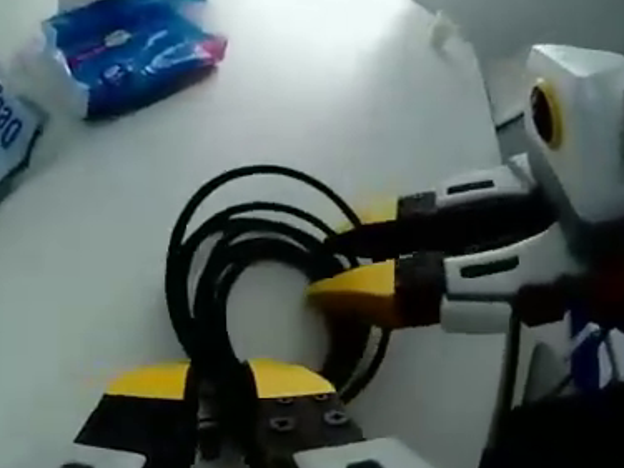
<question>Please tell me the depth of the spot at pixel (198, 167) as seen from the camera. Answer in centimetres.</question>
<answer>19 centimetres</answer>
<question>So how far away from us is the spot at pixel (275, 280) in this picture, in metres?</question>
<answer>0.18 metres</answer>
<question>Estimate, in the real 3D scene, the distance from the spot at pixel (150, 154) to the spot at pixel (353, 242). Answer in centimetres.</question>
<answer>12 centimetres</answer>
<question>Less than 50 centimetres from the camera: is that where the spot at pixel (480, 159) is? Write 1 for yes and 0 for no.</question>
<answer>1</answer>
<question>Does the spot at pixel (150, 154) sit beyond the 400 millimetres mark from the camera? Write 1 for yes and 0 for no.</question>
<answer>0</answer>
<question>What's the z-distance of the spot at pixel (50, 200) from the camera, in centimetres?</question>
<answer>14 centimetres</answer>
